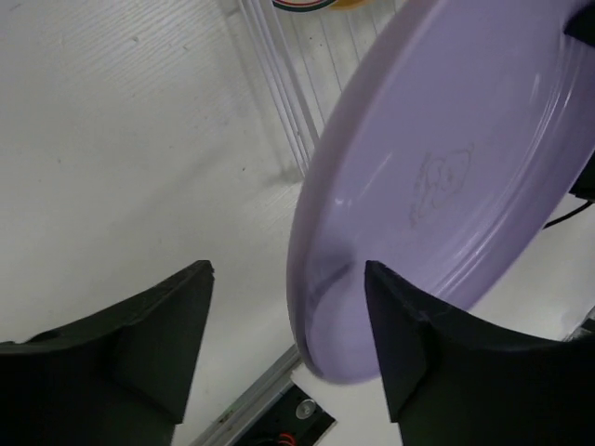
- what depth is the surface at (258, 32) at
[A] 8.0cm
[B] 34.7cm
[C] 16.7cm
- [B] 34.7cm
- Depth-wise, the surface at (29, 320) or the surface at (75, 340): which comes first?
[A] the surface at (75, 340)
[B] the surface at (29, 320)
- [A] the surface at (75, 340)
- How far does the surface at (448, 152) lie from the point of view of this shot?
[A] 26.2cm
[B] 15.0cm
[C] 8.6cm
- [B] 15.0cm
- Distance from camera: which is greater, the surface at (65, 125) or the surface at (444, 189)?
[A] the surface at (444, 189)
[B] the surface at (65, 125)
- [B] the surface at (65, 125)
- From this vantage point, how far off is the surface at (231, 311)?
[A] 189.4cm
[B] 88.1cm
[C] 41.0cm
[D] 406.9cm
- [C] 41.0cm
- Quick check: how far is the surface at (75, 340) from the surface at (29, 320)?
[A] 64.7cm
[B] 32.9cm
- [B] 32.9cm
